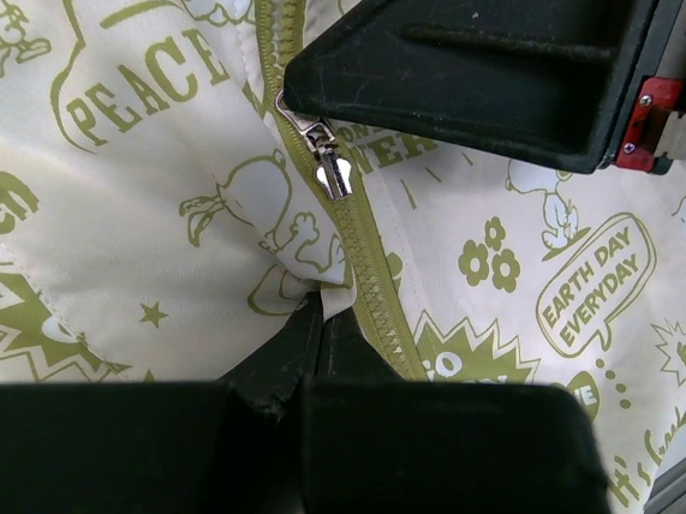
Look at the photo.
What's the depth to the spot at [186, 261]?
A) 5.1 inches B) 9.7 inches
A
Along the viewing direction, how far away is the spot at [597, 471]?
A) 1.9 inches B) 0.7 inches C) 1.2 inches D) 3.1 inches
C
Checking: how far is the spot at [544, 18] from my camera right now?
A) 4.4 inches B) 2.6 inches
A
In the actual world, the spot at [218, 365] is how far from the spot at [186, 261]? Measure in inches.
1.2 inches
